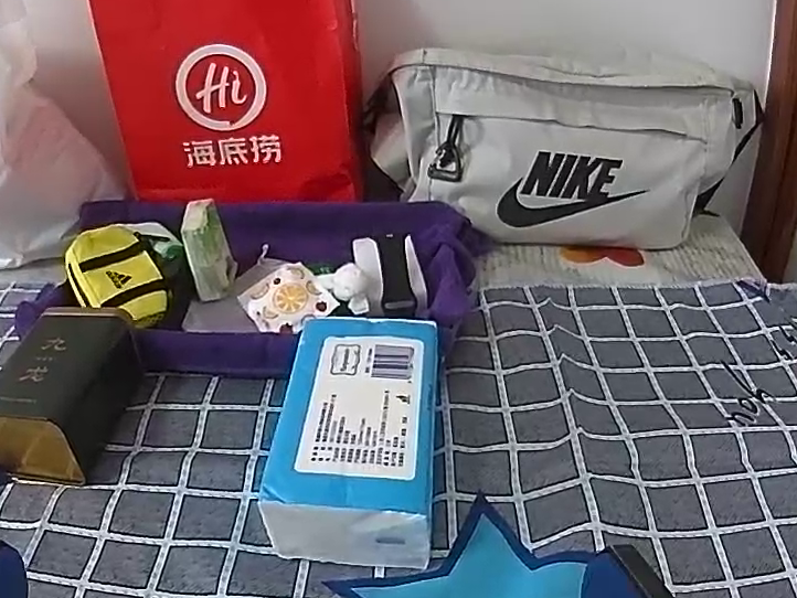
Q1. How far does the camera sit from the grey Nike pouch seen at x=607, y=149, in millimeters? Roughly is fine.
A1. 558 mm.

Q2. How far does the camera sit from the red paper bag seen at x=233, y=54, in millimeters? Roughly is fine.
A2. 570 mm.

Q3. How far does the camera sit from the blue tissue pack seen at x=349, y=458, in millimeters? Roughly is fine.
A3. 364 mm.

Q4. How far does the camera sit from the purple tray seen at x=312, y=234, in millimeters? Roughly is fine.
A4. 647 mm.

